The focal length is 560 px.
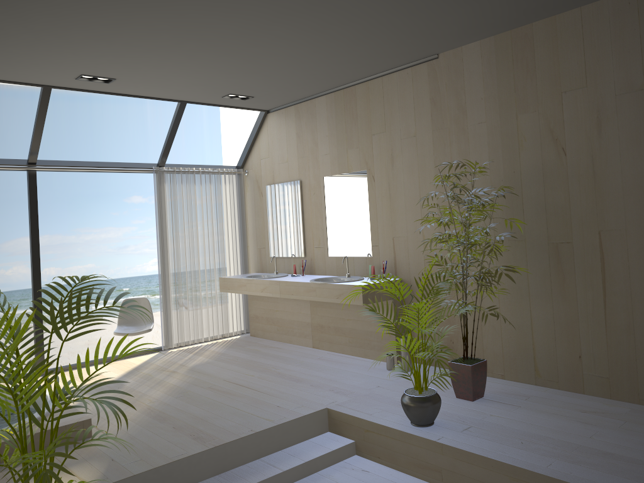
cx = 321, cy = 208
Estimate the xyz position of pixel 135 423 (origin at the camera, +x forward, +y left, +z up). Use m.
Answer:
(3.94, 1.32, -1.52)

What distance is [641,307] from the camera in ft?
12.1

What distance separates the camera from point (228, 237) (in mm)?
6886

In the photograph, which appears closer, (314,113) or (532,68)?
(532,68)

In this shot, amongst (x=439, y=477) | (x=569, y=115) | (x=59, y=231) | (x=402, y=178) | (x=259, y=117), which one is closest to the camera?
(x=439, y=477)

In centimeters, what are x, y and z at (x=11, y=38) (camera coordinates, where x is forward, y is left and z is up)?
(390, 217, 119)

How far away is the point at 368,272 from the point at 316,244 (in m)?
0.83

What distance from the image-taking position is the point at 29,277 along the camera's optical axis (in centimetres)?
1470

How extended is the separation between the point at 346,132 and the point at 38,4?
313 centimetres

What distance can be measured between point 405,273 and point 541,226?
1.41 m

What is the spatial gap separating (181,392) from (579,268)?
129 inches

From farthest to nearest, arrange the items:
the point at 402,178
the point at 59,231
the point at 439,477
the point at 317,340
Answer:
the point at 59,231 > the point at 317,340 > the point at 402,178 > the point at 439,477

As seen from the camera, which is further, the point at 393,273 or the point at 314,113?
the point at 314,113

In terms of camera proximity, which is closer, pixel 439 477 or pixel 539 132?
pixel 439 477

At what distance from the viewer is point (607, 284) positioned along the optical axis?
3.85 m

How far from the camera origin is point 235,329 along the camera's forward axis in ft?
22.6

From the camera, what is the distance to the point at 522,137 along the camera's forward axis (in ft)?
14.1

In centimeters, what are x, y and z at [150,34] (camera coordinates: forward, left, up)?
(399, 123, 124)

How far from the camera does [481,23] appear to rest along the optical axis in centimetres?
416

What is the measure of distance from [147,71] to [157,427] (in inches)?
115

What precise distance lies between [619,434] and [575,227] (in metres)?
1.41

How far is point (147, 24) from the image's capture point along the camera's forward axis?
378cm

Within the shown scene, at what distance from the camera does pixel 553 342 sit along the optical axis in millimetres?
4147
